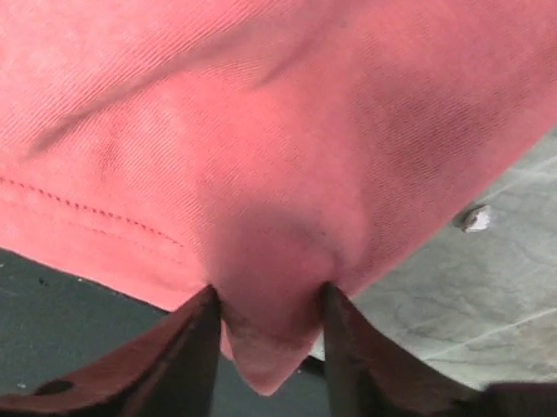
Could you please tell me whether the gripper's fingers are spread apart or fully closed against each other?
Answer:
The gripper's fingers are spread apart, with some of the fabric between them.
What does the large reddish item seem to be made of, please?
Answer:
It seems to be made of soft, finely ribbed woven or knitted cloth.
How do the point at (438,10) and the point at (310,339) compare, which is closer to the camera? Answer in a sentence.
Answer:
Comparing the point at (438,10) with the point at (310,339), the nearer to the camera is the point at (438,10).
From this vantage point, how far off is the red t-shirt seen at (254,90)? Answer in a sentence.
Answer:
Measured from the camera, the red t-shirt seen at (254,90) is 11.0cm away.
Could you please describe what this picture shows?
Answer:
A close-up shows two dark gripper fingers at a corner of a piece of coral-red fabric with a stitched hem, lying over a dark green surface and a grey, marbled one.
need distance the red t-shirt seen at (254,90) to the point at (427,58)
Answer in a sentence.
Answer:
The actual distance between the red t-shirt seen at (254,90) and the point at (427,58) is close to 3.7cm.
